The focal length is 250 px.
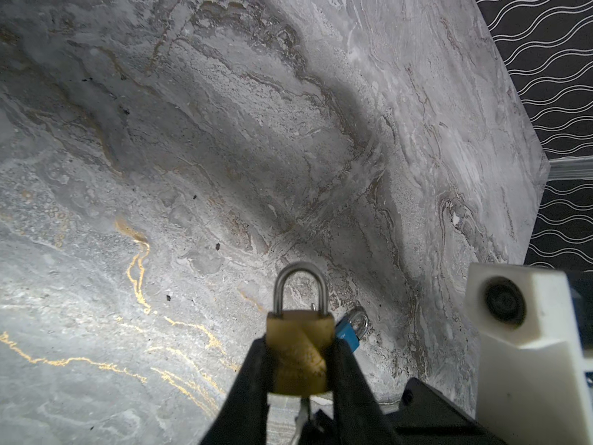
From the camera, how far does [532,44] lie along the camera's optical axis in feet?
1.44

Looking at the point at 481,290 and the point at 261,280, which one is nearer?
the point at 481,290

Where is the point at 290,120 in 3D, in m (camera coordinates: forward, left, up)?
(0.251, 0.006, 0.098)

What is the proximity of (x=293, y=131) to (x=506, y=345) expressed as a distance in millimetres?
222

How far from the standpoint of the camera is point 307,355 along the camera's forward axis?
0.08 metres

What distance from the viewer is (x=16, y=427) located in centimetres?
17.7

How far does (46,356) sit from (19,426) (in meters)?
0.04

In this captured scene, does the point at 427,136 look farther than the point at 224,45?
Yes

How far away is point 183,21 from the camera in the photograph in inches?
7.76

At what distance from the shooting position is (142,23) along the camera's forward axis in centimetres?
18.5

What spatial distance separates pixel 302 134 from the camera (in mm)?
259

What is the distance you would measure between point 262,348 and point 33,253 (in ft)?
0.61

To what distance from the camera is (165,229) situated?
0.679 feet

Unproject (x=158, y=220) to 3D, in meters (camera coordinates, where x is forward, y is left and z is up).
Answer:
(0.204, 0.112, 0.002)

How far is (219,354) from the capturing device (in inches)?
9.41

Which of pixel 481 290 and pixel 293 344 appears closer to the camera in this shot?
pixel 293 344

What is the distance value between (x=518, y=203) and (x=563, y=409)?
571mm

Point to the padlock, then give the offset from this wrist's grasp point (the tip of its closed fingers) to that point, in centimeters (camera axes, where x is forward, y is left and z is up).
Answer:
(300, 332), offset (-0.9, 0.0, 1.1)
